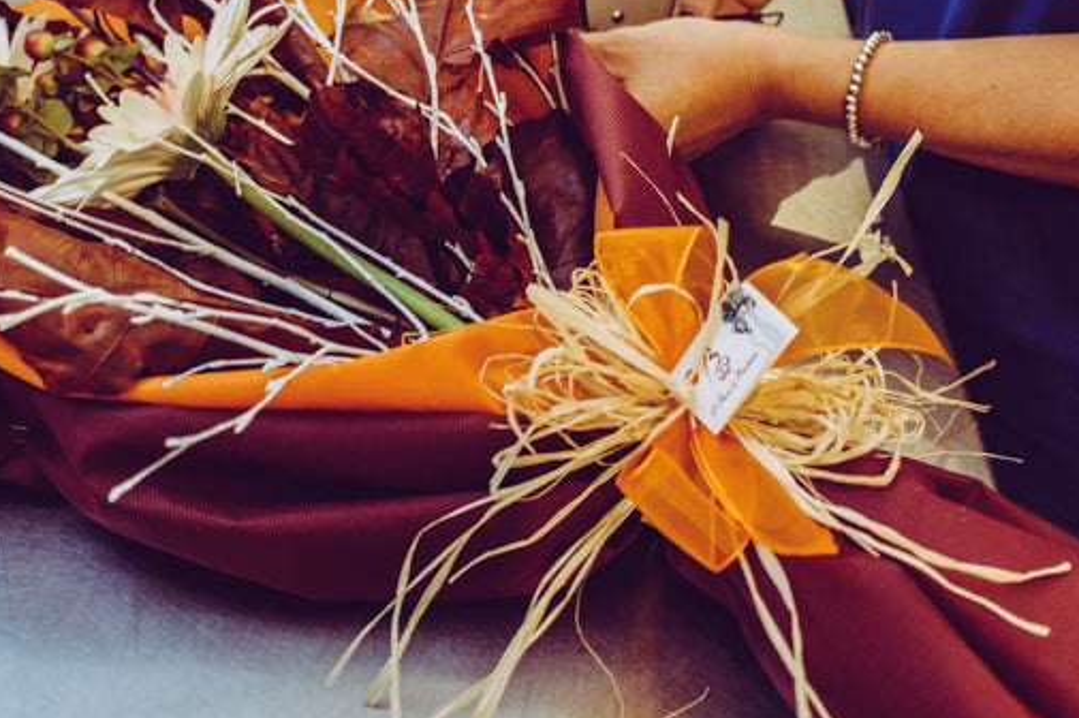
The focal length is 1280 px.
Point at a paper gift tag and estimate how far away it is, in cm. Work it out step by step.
Pixel: (736, 353)
Edges: (697, 419), (768, 298)
Span in the image = sqrt((768 - 697)^2 + (419 - 298)^2) = 140 px
Physical span: about 5.6 cm
Distance from the camera = focal length * physical span / span in the image = 1280 * 5.6 / 140 = 51.2 cm
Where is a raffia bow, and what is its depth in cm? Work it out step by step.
Pixel: (678, 458)
Edges: (332, 676), (928, 330)
Span in the image = sqrt((928 - 332)^2 + (676 - 330)^2) = 689 px
Physical span: about 29.0 cm
Distance from the camera = focal length * physical span / span in the image = 1280 * 29.0 / 689 = 53.9 cm
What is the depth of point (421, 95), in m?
0.585
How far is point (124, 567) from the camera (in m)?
0.606
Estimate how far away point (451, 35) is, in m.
0.593
